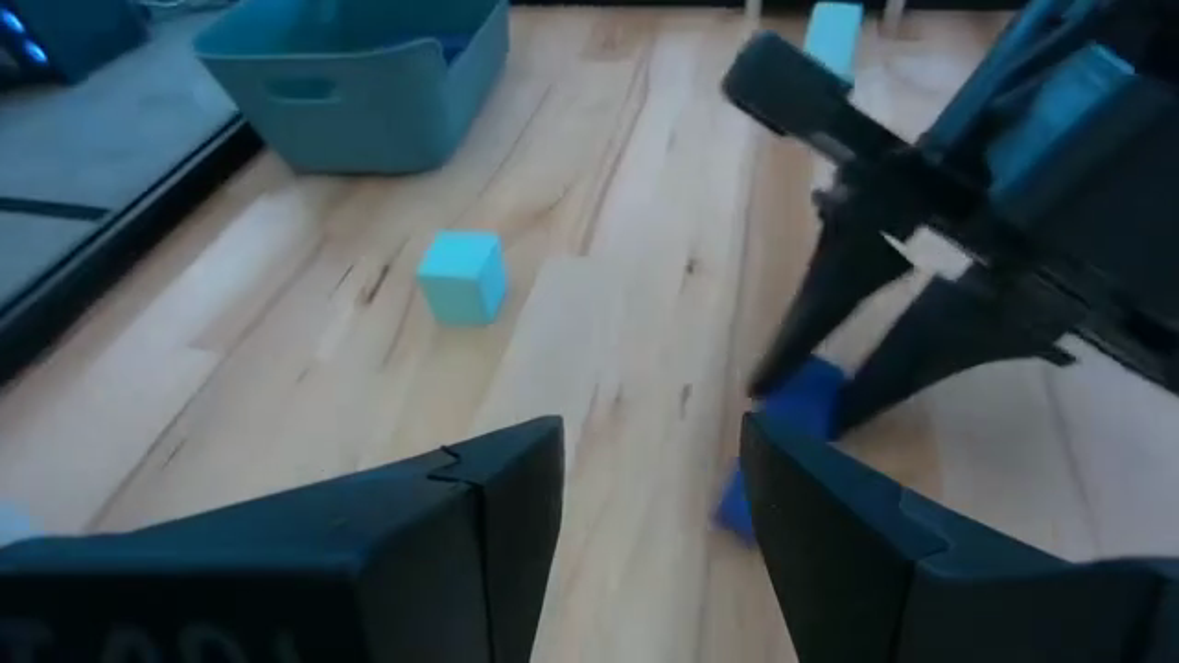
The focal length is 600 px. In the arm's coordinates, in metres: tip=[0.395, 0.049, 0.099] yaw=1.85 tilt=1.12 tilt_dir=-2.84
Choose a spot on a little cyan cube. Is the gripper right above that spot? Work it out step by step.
Little cyan cube: at (461, 273)
Going straight down, the gripper lands at: (651, 637)
Gap right in the image ≈ -0.072 m
Gap up in the image ≈ 0.136 m
Image right, in the arm's axes = (cos(yaw), sin(yaw)) = (cos(1.85), sin(1.85)) = (-0.276, 0.961)
Image up, in the arm's axes = (-sin(yaw), cos(yaw)) = (-0.961, -0.276)
Move = gap right · image right + gap up · image up = -0.072 · (-0.276, 0.961) + 0.136 · (-0.961, -0.276) = (-0.111, -0.107) m
Target = tip + move = (0.395, 0.049) + (-0.111, -0.107) = (0.284, -0.058) m
Length of the move = √((-0.111)² + (-0.107)²) = 0.154 m
Lined up (within 0.02 m)? 0.154 ≥ 0.02, so no
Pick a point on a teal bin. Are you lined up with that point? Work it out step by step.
Teal bin: at (358, 76)
Going straight down, the gripper lands at: (651, 637)
Gap right in the image ≈ -0.134 m
Gap up in the image ≈ 0.245 m
Image right, in the arm's axes = (cos(yaw), sin(yaw)) = (cos(1.85), sin(1.85)) = (-0.276, 0.961)
Image up, in the arm's axes = (-sin(yaw), cos(yaw)) = (-0.961, -0.276)
Move = gap right · image right + gap up · image up = -0.134 · (-0.276, 0.961) + 0.245 · (-0.961, -0.276) = (-0.198, -0.196) m
Target = tip + move = (0.395, 0.049) + (-0.198, -0.196) = (0.197, -0.147) m
Length of the move = √((-0.198)² + (-0.196)²) = 0.279 m
Lined up (within 0.02 m)? 0.279 ≥ 0.02, so no
